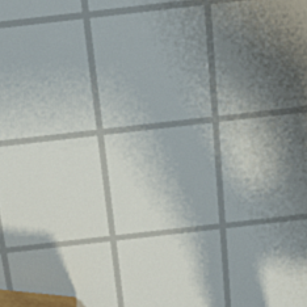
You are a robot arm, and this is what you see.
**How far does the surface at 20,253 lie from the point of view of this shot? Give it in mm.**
About 127 mm from the camera.

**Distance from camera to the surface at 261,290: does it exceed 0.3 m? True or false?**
False

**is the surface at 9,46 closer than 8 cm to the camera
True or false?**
False

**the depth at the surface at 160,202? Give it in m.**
The depth is 0.127 m.

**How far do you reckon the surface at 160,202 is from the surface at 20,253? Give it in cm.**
Around 2.9 cm.

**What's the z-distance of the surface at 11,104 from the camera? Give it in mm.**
119 mm.

